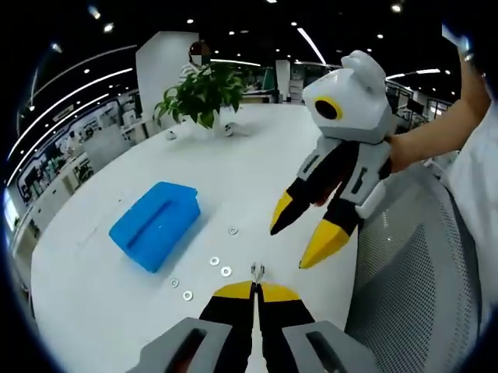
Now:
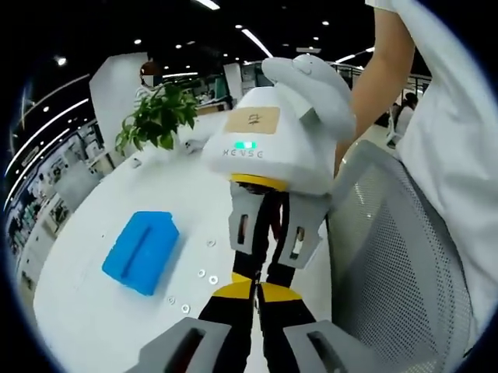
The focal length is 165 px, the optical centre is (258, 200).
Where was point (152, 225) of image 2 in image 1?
[174, 199]
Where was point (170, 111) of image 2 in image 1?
[217, 90]
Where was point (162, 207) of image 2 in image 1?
[188, 182]
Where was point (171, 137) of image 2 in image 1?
[213, 115]
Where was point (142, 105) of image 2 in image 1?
[187, 80]
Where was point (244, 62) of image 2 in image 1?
[296, 61]
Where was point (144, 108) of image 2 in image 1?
[189, 82]
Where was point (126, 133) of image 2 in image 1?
[166, 103]
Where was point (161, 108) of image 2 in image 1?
[207, 85]
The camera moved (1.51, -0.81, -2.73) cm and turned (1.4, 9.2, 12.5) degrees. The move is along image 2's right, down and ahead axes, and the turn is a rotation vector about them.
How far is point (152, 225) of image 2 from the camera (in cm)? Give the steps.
In image 1: (174, 199)
Lens distortion: too large to triangulate
Estimated depth ≈ 33.3 cm
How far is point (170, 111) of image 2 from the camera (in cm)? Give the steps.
In image 1: (217, 90)
Lens distortion: too large to triangulate
Estimated depth ≈ 50.1 cm
